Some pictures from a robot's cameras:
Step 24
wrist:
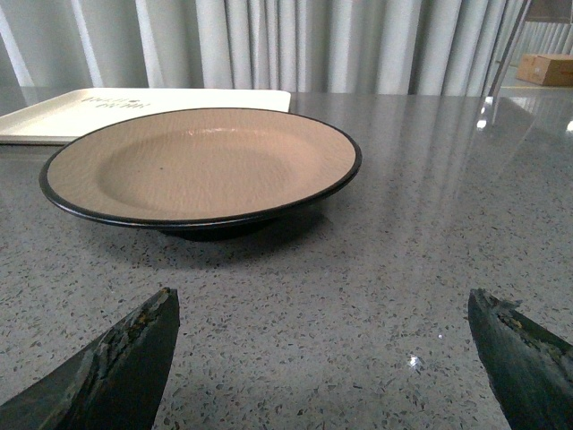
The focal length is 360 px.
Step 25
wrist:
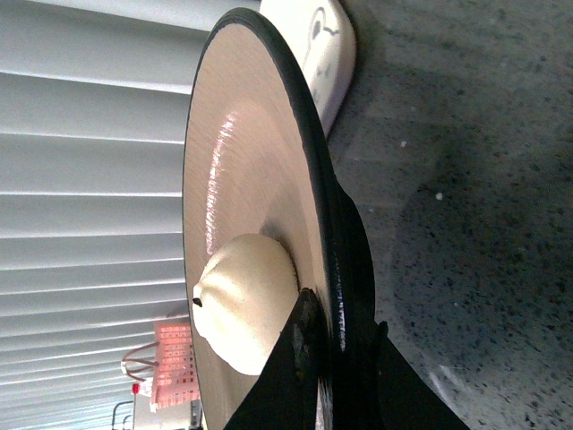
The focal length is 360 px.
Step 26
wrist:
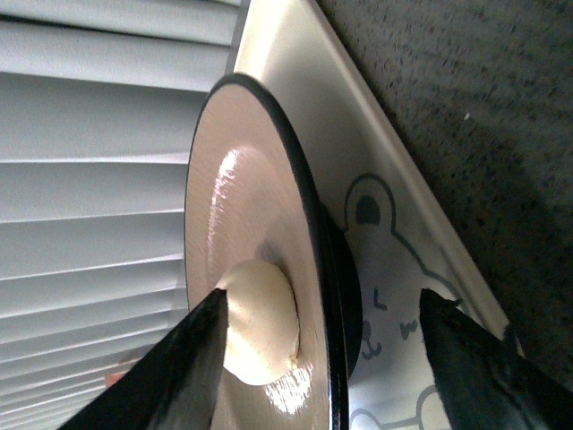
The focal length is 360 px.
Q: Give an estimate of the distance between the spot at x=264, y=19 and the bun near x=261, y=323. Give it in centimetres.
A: Approx. 19.4 centimetres.
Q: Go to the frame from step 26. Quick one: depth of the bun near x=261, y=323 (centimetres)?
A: Approx. 15.1 centimetres.
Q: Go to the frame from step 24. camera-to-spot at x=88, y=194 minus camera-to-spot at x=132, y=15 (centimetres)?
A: Approx. -45.1 centimetres.
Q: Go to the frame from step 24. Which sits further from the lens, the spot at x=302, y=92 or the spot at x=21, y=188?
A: The spot at x=302, y=92.
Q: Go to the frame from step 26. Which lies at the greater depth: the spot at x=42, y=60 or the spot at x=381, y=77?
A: The spot at x=42, y=60.
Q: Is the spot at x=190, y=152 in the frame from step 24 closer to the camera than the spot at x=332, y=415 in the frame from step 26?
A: No.
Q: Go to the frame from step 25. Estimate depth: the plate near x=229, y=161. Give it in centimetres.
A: Approx. 20.5 centimetres.
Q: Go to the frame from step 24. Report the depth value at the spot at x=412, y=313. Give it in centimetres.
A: Approx. 18.9 centimetres.
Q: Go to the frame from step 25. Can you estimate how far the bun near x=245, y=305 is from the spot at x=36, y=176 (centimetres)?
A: Approx. 72.1 centimetres.
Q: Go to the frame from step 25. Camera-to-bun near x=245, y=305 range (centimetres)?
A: Approx. 13.8 centimetres.
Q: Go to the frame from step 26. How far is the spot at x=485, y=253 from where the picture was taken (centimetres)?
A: Approx. 10.5 centimetres.
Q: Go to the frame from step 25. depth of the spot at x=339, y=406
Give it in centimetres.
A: Approx. 7.4 centimetres.
